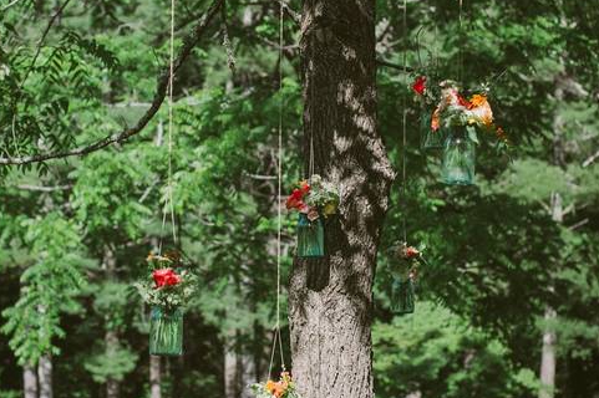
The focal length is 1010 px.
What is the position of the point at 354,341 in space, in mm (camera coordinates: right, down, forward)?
(291, 760, 5478)

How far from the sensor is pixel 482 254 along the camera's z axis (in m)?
11.4

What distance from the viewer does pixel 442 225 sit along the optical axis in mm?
10975

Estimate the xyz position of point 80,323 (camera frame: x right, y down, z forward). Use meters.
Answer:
(-6.55, 3.73, 30.31)

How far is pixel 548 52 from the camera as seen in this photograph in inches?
469

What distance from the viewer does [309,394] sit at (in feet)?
17.8

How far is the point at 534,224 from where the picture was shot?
40.7 feet

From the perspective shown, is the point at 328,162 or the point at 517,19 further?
the point at 517,19

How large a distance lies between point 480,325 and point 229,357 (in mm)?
12889

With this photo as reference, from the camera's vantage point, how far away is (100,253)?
72.5 feet

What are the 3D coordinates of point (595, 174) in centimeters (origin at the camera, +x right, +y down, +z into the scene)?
(634, -53, 2192)

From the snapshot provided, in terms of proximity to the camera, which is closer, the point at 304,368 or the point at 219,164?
the point at 304,368

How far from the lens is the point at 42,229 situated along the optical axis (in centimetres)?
1286

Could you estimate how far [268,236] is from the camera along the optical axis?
1495 centimetres

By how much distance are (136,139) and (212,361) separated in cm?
2251

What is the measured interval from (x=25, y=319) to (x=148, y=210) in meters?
2.41

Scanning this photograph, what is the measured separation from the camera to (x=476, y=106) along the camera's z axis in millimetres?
5819

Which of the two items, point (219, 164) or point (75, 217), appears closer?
point (219, 164)

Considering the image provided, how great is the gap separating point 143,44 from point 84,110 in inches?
92.8

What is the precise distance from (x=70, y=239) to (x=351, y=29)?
812 centimetres

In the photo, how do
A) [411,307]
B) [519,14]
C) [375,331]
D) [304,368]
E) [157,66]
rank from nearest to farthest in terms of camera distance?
[304,368] < [411,307] < [519,14] < [157,66] < [375,331]

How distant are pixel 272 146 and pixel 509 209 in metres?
3.92

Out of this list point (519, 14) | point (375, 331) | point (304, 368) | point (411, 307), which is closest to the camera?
point (304, 368)
